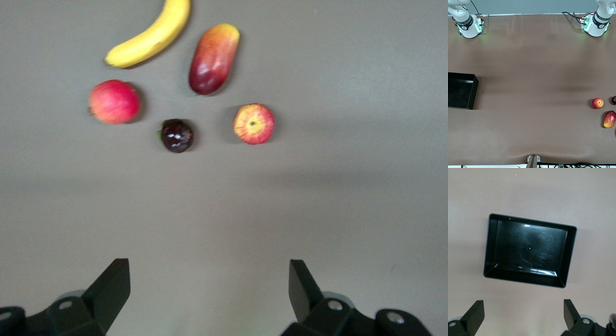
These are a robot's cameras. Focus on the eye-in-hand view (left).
The up/down move of the end effector in its own frame that lines it up with the apple at (255, 124) is 114 mm up.
The lateral move that lines the hand up with the apple at (255, 124) is 57 mm right.
The axial distance from the jaws to the apple at (255, 124) is 291 mm.
